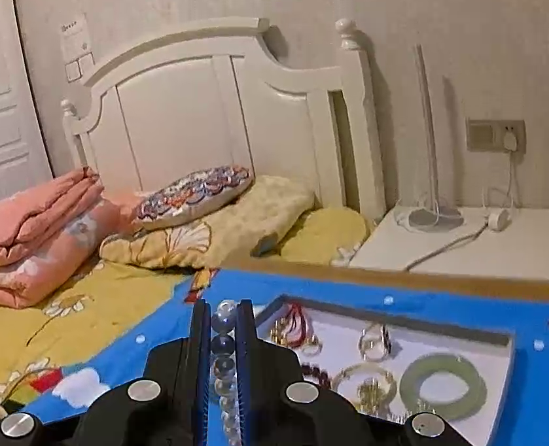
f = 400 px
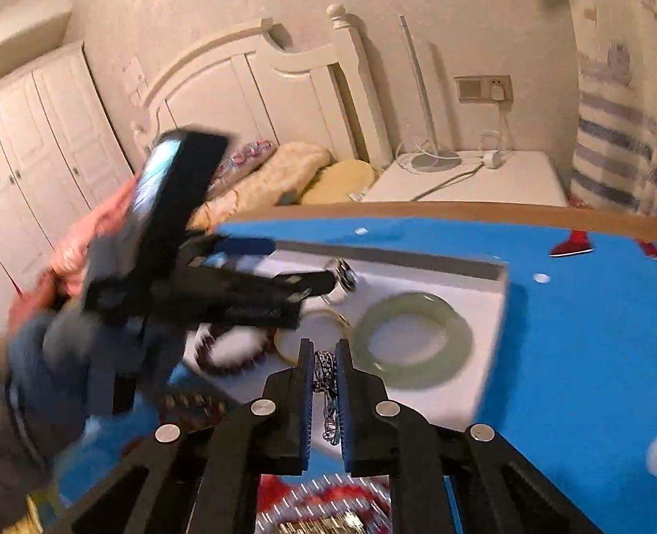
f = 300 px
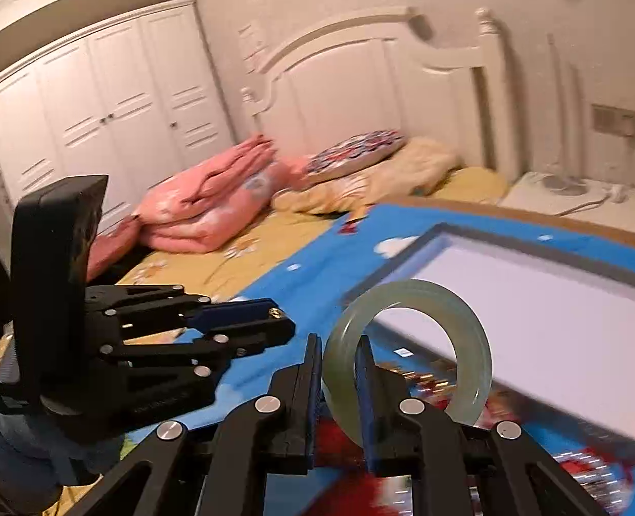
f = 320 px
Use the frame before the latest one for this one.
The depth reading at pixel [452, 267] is 23.5 cm.
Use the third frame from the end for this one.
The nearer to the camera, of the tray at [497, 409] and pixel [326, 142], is the tray at [497, 409].
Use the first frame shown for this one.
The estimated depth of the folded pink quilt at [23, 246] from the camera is 100.2 cm.
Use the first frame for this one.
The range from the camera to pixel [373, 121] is 111.1 cm.
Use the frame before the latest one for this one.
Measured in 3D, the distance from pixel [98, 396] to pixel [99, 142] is 236.6 cm.
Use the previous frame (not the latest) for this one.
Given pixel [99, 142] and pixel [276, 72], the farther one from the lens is pixel [99, 142].
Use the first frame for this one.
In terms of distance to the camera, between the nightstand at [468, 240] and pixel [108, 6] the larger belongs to pixel [108, 6].
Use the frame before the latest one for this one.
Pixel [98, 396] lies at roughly 14.2 cm from the camera.
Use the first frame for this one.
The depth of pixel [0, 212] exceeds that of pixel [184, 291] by 48.8 cm.
